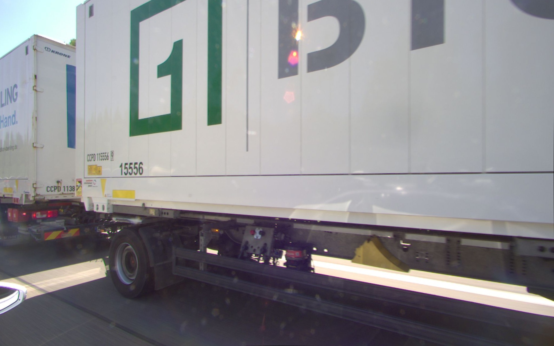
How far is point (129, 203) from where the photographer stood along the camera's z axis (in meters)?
3.53

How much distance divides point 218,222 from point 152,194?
820 mm

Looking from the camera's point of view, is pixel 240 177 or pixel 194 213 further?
pixel 194 213

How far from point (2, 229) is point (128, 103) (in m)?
5.36

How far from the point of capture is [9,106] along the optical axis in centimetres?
578

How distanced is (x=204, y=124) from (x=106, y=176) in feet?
6.27

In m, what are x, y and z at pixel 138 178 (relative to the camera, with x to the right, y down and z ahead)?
(-1.68, 0.00, 3.43)

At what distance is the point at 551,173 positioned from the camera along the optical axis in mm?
1526

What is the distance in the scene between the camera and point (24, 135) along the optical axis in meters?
5.25

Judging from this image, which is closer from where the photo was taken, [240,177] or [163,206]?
[240,177]

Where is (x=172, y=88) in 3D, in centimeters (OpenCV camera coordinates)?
(-115, -95, 312)

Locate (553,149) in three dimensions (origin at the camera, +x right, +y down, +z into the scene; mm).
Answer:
(1489, -150, 1526)

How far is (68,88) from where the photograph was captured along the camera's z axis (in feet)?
16.2

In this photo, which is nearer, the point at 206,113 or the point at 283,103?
the point at 283,103

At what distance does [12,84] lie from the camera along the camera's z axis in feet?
18.8

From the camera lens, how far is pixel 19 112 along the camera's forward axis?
543cm

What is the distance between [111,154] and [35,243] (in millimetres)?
3774

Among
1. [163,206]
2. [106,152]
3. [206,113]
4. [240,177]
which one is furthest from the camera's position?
[106,152]

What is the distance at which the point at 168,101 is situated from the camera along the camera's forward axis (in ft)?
10.3

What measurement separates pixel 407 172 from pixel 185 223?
7.89ft

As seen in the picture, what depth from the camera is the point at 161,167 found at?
126 inches

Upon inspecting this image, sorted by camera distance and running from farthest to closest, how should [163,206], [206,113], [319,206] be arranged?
1. [163,206]
2. [206,113]
3. [319,206]

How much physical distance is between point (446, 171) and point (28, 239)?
733 cm
